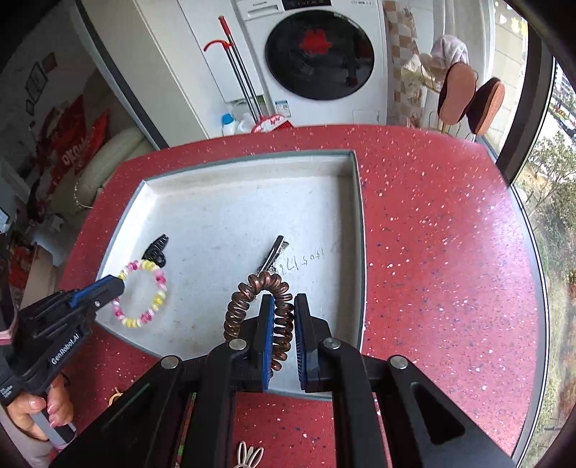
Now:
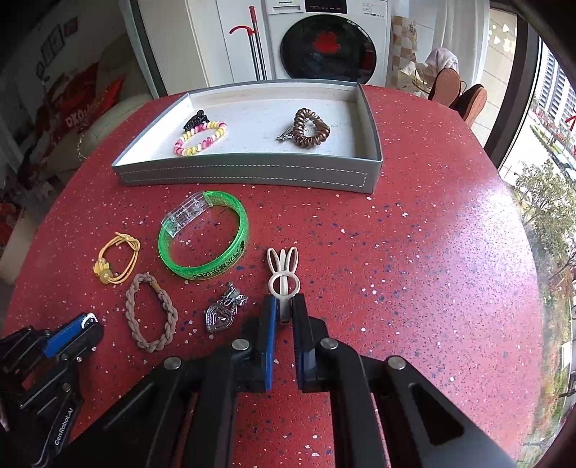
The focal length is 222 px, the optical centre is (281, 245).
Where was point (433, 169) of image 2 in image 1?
[444, 317]
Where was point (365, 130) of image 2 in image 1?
[355, 272]
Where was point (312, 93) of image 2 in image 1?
[288, 171]
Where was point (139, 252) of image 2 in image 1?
hidden
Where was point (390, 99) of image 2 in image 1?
[400, 152]
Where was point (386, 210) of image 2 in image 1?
hidden
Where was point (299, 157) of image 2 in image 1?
hidden
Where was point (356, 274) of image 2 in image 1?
out of view
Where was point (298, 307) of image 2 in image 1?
on the gripper
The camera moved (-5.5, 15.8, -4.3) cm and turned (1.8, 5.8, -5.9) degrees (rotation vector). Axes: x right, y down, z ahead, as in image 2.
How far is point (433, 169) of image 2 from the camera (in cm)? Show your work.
Match in image 1: (444, 317)
Lens distortion: too large to triangulate
Depth ≈ 18.9 cm
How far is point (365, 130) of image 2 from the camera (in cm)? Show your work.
Match in image 1: (355, 272)
Lens distortion: too large to triangulate
Depth ≈ 20.8 cm
